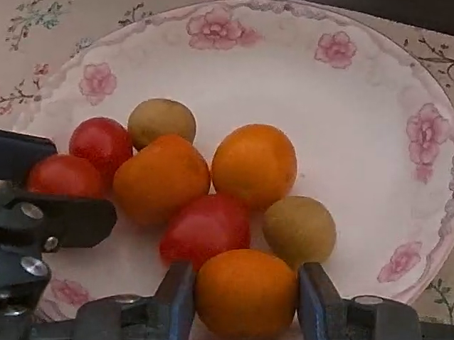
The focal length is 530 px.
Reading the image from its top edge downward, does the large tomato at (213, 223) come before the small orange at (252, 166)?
no
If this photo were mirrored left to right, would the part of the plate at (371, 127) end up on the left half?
yes
